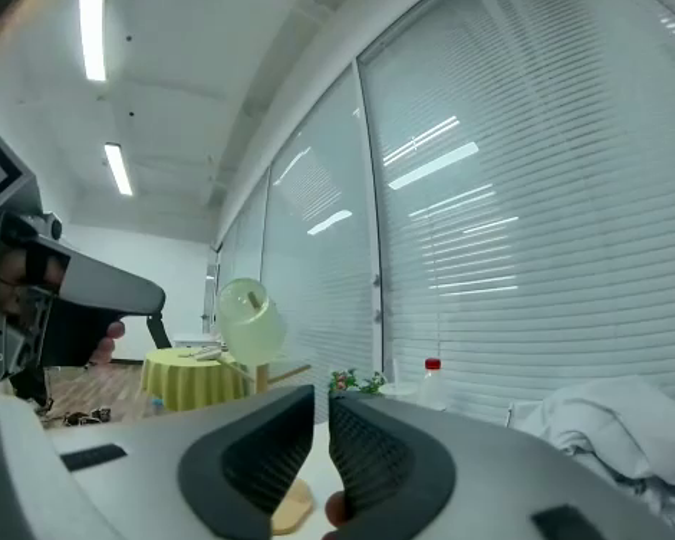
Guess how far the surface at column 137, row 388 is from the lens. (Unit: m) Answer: 1.847
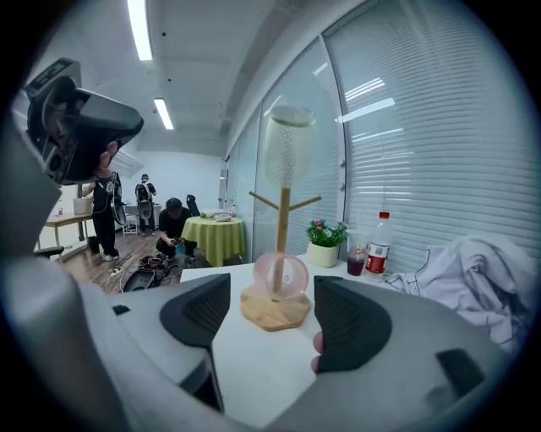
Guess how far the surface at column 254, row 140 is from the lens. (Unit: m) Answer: 1.517
